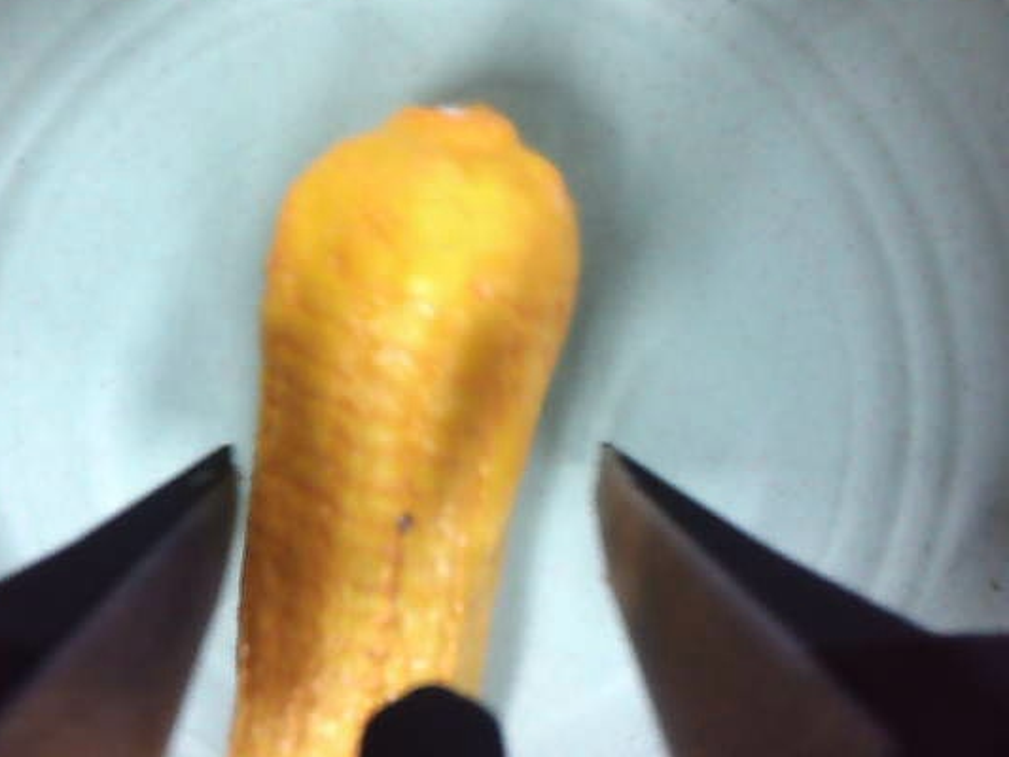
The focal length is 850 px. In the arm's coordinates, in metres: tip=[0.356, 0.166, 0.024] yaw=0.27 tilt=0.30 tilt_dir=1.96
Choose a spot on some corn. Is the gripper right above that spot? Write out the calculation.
Corn: at (415, 440)
Going straight down, the gripper lands at: (417, 466)
Gap right in the image ≈ 0.001 m
Gap up in the image ≈ 0.011 m
Image right, in the arm's axes = (cos(yaw), sin(yaw)) = (cos(0.27), sin(0.27)) = (0.964, 0.267)
Image up, in the arm's axes = (-sin(yaw), cos(yaw)) = (-0.267, 0.964)
Move = gap right × image right + gap up × image up = 0.001 × (0.964, 0.267) + 0.011 × (-0.267, 0.964) = (-0.002, 0.011) m
Goal = tip + move = (0.356, 0.166) + (-0.002, 0.011) = (0.354, 0.177) m
Distance to move = √((-0.002)² + 0.011²) = 0.011 m
Lined up (within 0.02 m)? 0.011 < 0.02, so yes
